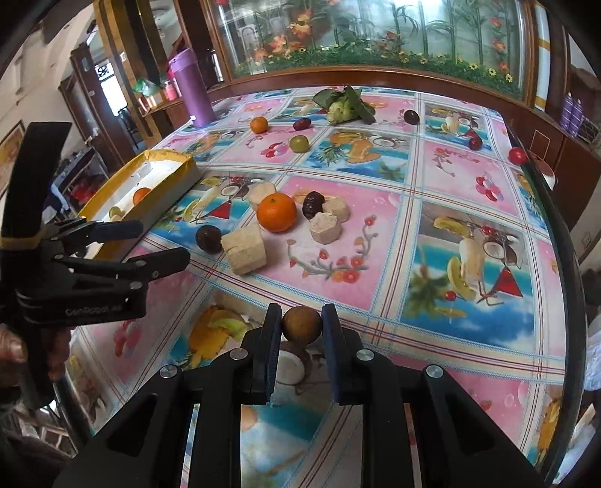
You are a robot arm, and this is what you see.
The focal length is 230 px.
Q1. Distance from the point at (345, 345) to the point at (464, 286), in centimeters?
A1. 12.3 cm

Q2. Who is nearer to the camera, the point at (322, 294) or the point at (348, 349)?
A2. the point at (348, 349)

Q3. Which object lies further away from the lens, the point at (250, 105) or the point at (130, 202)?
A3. the point at (250, 105)

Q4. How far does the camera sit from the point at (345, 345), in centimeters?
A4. 8.1 cm

